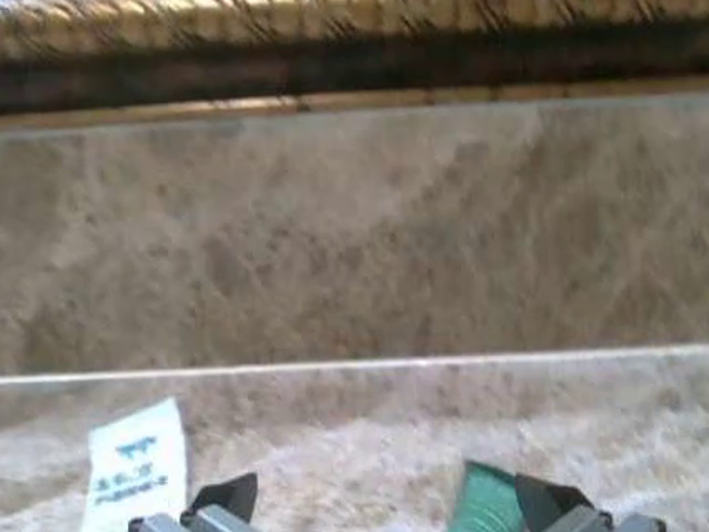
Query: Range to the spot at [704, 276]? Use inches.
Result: 12.8 inches
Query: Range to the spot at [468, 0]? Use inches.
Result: 11.1 inches
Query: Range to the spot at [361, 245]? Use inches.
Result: 12.9 inches
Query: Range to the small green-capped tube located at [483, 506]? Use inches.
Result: 9.5 inches
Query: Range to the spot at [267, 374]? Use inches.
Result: 13.7 inches
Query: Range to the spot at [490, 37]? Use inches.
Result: 11.4 inches
